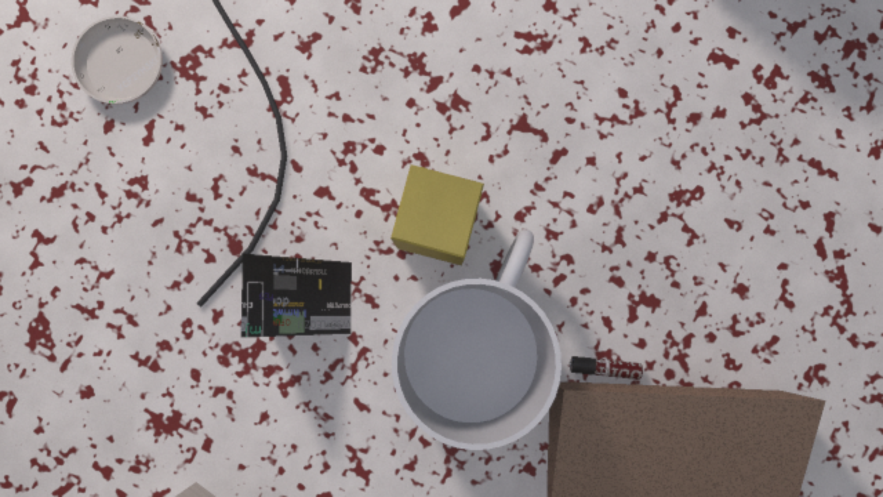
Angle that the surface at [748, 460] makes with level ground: 28°
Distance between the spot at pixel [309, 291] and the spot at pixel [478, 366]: 11.6 cm
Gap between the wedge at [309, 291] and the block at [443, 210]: 3.1 cm
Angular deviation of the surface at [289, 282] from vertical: 36°
